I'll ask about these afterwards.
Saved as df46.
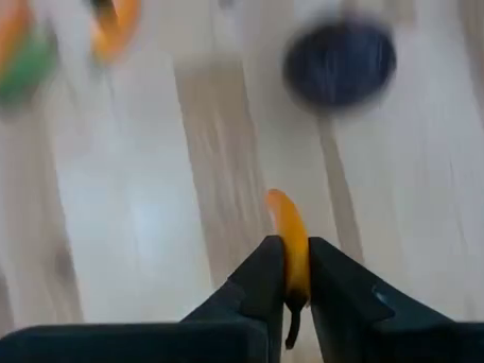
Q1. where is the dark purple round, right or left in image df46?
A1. Right

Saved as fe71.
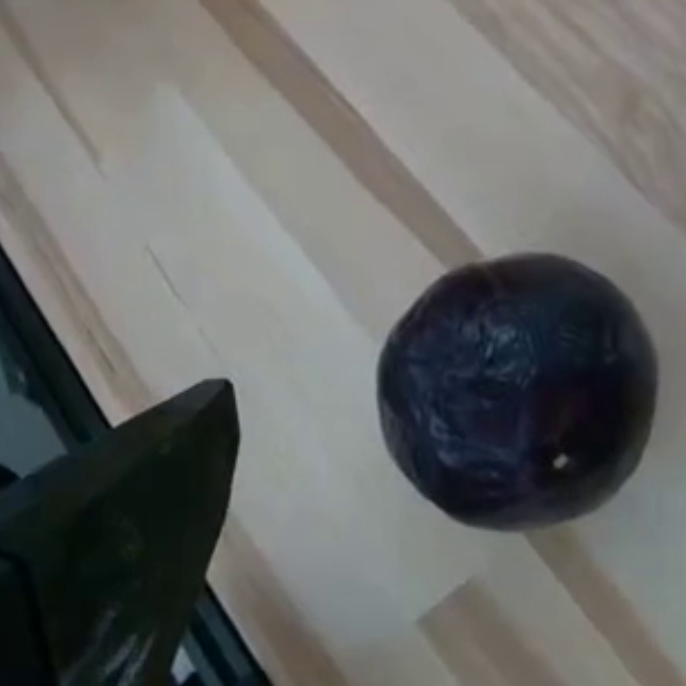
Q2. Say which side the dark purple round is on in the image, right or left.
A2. Right

